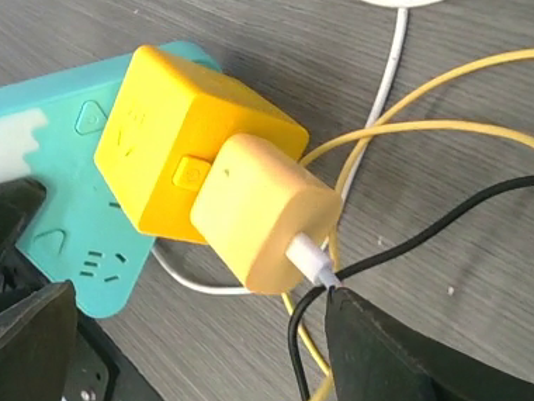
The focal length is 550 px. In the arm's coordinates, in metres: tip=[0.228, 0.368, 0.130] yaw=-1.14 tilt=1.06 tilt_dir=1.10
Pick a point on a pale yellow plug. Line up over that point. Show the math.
Pale yellow plug: at (259, 199)
Where the gripper would land: (379, 258)
Gap right in the picture ≈ -0.012 m
Gap up in the picture ≈ 0.024 m
Picture right, in the arm's axes = (cos(yaw), sin(yaw)) = (cos(-1.14), sin(-1.14)) = (0.418, -0.909)
Picture up, in the arm's axes = (-sin(yaw), cos(yaw)) = (0.909, 0.418)
Move = gap right * picture right + gap up * picture up = -0.012 * (0.418, -0.909) + 0.024 * (0.909, 0.418) = (0.017, 0.021) m
Target = tip + move = (0.228, 0.368) + (0.017, 0.021) = (0.245, 0.389) m
Distance to move = sqrt(0.017^2 + 0.021^2) = 0.027 m
Lined up to begin with (within 0.02 m)? 0.027 >= 0.02, so no
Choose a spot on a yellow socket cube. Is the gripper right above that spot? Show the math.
Yellow socket cube: at (179, 110)
Where the gripper would land: (379, 258)
Gap right in the picture ≈ -0.042 m
Gap up in the picture ≈ 0.055 m
Picture right, in the arm's axes = (cos(yaw), sin(yaw)) = (cos(-1.14), sin(-1.14)) = (0.418, -0.909)
Picture up, in the arm's axes = (-sin(yaw), cos(yaw)) = (0.909, 0.418)
Move = gap right * picture right + gap up * picture up = -0.042 * (0.418, -0.909) + 0.055 * (0.909, 0.418) = (0.032, 0.061) m
Target = tip + move = (0.228, 0.368) + (0.032, 0.061) = (0.260, 0.429) m
Distance to move = sqrt(0.032^2 + 0.061^2) = 0.069 m
Lined up (within 0.02 m)? 0.069 >= 0.02, so no
